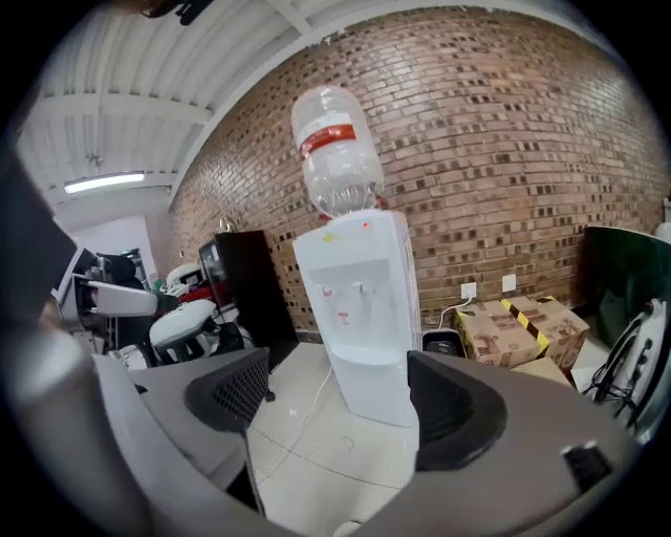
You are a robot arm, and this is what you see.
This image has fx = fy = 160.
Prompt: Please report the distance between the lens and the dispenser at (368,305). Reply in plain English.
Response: About 40.3 cm.

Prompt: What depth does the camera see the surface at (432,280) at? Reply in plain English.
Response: The camera is 81.2 cm from the surface at (432,280).

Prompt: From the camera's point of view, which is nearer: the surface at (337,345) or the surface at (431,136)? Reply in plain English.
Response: The surface at (337,345).

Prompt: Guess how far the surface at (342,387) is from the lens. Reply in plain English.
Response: 56.9 cm from the camera.

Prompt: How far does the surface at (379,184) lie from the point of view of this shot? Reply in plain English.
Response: It's roughly 41.1 cm from the lens.

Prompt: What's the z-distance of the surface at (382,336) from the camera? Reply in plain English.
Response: 41.7 cm from the camera.

